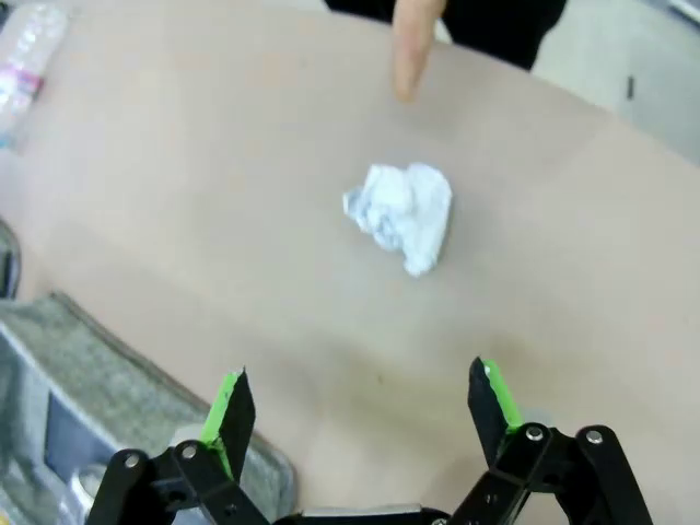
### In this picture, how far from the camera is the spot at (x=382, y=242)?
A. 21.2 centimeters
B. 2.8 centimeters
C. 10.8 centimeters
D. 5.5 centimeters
A

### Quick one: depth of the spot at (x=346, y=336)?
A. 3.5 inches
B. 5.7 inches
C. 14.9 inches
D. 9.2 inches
D

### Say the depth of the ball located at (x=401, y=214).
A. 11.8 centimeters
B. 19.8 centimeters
B

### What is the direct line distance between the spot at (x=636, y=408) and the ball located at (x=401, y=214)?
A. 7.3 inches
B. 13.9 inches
A

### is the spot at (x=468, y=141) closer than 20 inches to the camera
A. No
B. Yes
B

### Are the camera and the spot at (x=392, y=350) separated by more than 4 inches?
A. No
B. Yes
B

